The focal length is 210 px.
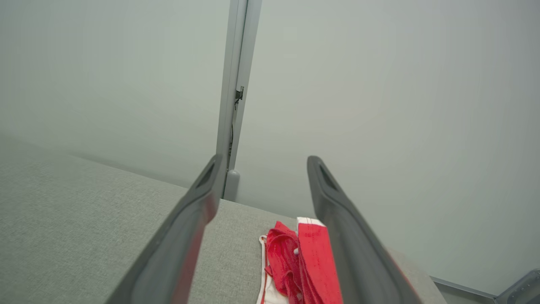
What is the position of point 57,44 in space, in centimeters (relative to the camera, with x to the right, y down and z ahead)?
(-57.1, -28.1, 52.5)

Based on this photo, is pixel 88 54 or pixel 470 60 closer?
pixel 470 60

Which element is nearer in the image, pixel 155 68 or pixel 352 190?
pixel 155 68

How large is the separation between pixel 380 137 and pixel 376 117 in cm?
5.5

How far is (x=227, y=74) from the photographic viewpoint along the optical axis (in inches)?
20.00

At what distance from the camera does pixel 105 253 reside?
23.9 cm

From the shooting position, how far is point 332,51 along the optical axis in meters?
0.45

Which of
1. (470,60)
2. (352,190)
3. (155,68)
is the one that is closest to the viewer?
(470,60)

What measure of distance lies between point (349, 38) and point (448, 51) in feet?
0.69

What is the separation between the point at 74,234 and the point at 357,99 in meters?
0.56

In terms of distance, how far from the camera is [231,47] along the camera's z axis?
18.82 inches

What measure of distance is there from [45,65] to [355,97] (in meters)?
0.86

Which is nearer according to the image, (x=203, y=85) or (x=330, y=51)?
(x=330, y=51)

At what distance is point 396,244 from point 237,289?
0.66 metres

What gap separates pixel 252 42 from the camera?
1.527 feet

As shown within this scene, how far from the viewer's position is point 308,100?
50.8 centimetres

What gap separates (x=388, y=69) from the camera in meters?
0.45

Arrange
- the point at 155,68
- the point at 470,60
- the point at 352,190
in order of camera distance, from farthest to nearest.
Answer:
the point at 352,190 > the point at 155,68 > the point at 470,60

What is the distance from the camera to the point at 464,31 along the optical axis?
1.314ft

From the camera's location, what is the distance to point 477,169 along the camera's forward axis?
0.53 metres

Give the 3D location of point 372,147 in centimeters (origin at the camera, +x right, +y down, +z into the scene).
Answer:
(27.1, -0.5, 54.0)

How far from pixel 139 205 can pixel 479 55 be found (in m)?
0.71

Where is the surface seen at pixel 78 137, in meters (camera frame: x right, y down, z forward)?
(-0.627, -0.038, 0.658)
